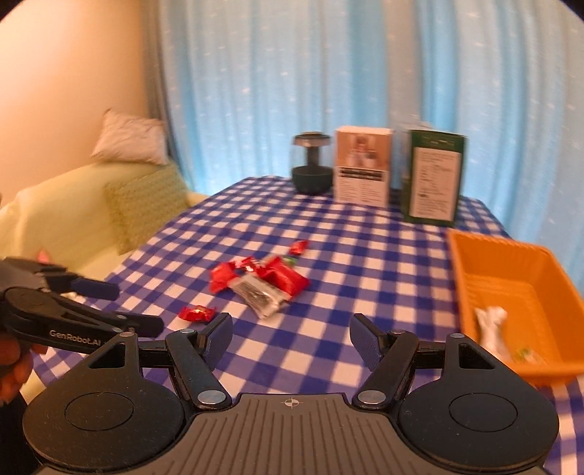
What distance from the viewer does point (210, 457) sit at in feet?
0.126

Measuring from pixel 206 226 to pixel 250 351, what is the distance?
0.363 meters

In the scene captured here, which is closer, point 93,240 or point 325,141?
point 325,141

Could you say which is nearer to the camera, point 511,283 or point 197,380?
point 197,380

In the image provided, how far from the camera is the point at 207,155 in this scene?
1.352m

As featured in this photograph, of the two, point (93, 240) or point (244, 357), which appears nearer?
point (244, 357)

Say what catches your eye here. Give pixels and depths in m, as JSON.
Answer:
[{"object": "orange basket", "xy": [475, 278], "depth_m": 0.371}, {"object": "white wrapped snack", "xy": [493, 325], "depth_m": 0.255}]

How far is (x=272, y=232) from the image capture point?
1.766ft

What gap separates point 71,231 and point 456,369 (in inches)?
56.92

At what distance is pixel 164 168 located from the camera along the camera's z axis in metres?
1.292

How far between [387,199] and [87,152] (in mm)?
1530

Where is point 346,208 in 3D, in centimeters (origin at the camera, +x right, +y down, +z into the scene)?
(13.0, -10.4, 62.9)

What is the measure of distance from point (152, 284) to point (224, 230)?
0.203 m

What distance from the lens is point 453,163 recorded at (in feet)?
1.495

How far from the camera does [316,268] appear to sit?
433 mm

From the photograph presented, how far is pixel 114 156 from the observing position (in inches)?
44.60

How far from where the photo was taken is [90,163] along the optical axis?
1.142 m

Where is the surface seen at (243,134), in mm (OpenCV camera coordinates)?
(-213, -526, 1126)
